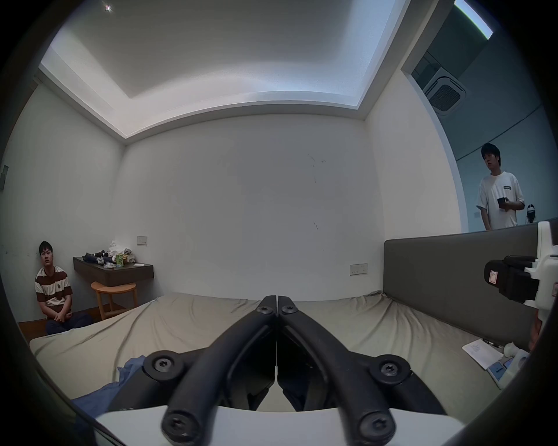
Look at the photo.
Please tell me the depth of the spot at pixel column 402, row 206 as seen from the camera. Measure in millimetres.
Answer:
About 1110 mm.
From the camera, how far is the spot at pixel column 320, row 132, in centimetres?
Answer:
About 151.2 cm.
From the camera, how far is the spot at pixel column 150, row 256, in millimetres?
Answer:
About 1386 mm.
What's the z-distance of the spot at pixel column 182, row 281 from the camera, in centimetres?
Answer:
About 135.4 cm.
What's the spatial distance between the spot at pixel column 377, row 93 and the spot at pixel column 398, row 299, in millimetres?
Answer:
About 1880 mm.
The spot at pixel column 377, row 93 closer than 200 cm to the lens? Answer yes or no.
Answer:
Yes.
